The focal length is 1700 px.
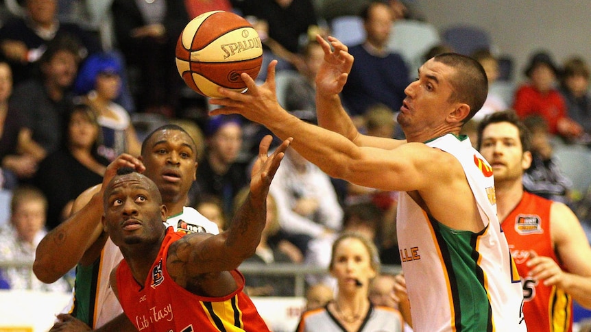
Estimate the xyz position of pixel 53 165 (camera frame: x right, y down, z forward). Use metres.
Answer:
(-2.36, -0.01, 16.59)

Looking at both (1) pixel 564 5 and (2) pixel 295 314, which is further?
(1) pixel 564 5

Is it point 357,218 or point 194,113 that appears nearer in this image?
point 357,218

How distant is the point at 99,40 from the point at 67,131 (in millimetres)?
4269

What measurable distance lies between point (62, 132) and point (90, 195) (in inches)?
277

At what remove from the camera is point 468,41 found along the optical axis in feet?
92.4

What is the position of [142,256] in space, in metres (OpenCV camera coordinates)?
(-0.77, 0.46, 8.57)

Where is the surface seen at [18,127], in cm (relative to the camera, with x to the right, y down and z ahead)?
(-282, -39, 1731)

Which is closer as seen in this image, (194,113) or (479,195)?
(479,195)

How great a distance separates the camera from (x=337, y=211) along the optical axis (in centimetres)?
1925

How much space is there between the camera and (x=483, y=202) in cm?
831

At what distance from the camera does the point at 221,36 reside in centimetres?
849

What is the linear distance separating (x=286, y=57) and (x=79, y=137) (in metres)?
6.17

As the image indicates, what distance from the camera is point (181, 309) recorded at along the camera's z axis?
321 inches

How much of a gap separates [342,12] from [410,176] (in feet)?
62.0

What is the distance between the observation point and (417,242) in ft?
27.6

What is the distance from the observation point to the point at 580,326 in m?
15.4

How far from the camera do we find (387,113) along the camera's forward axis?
20.0 meters

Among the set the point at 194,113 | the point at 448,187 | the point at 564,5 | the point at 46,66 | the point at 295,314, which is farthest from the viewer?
the point at 564,5

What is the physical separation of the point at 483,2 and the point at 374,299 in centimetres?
1487

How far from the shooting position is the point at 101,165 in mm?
16969

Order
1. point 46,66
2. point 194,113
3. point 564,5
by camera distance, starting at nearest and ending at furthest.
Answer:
1. point 46,66
2. point 194,113
3. point 564,5

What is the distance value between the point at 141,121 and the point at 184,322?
38.2 ft
